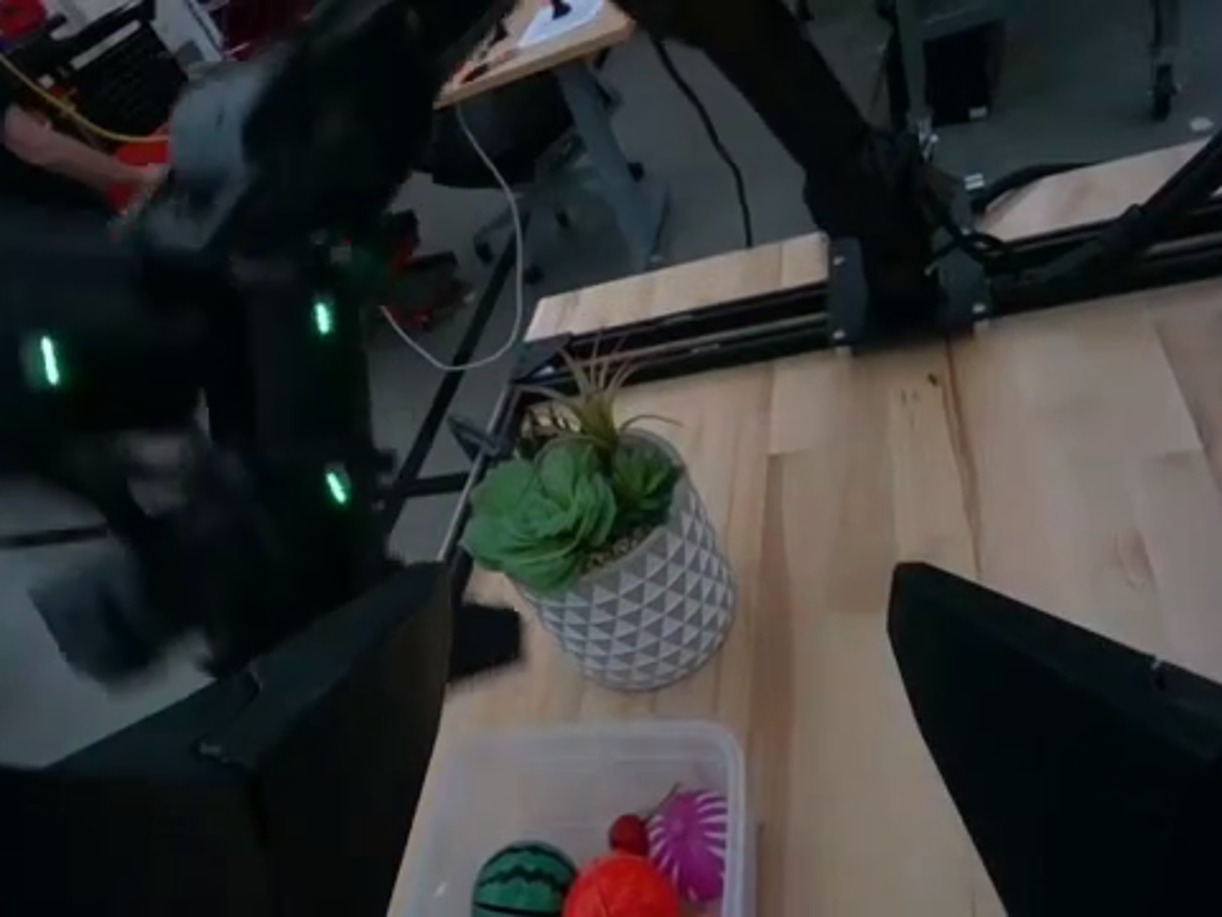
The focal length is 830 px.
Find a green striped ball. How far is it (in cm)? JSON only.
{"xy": [525, 877], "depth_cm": 42.9}
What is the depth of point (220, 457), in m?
0.25
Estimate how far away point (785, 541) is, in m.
0.60
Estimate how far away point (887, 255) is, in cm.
65.7
